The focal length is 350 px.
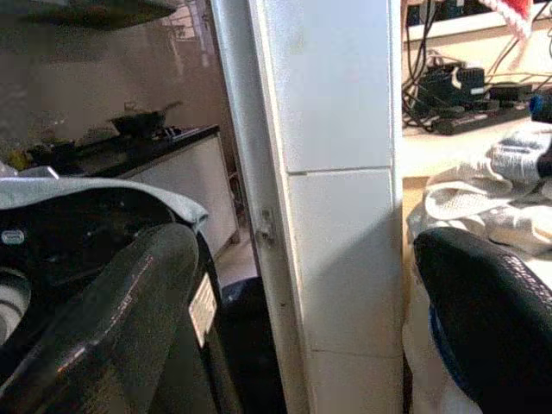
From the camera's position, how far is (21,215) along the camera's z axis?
14.08 inches

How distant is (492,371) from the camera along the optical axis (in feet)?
0.225

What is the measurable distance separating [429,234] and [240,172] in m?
0.315

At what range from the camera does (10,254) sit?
1.206 ft

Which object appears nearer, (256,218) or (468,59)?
(256,218)

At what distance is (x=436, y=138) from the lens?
2.209 feet

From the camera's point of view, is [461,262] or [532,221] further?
[532,221]

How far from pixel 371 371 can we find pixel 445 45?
2.591ft

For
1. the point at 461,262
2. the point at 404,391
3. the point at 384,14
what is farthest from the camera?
the point at 404,391

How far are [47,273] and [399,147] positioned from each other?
38.6 cm

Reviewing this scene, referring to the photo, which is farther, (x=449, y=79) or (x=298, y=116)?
(x=449, y=79)

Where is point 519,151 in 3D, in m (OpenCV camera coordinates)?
(0.207, -0.047, 0.304)

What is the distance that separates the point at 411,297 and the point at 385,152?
174 mm

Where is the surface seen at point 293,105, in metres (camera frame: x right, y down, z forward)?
(0.014, -0.104, 0.367)

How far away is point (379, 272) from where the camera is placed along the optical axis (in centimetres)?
43.1

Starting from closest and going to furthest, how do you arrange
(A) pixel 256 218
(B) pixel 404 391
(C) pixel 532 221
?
1. (C) pixel 532 221
2. (A) pixel 256 218
3. (B) pixel 404 391

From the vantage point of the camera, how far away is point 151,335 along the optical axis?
7.2cm

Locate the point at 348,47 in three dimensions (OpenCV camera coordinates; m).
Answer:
(0.065, -0.151, 0.335)

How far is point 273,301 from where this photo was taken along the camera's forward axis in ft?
1.524

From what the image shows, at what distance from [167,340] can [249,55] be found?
0.317 meters

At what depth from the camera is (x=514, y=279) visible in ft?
0.222

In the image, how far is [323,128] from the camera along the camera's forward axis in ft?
1.217

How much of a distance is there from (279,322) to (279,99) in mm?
291
